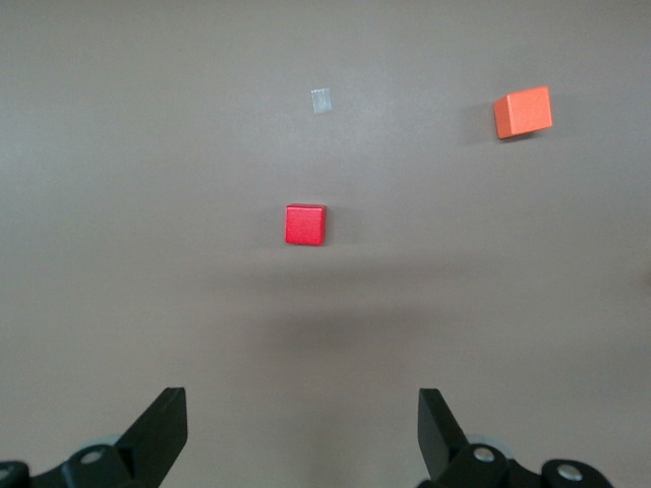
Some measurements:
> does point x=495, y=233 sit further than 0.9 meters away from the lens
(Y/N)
N
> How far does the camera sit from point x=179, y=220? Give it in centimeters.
56.8 centimeters
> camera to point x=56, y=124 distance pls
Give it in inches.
21.8 inches
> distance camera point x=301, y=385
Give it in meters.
0.598 meters
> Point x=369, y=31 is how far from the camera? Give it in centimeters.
51.4 centimeters
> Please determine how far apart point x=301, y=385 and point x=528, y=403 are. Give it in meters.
0.340 meters
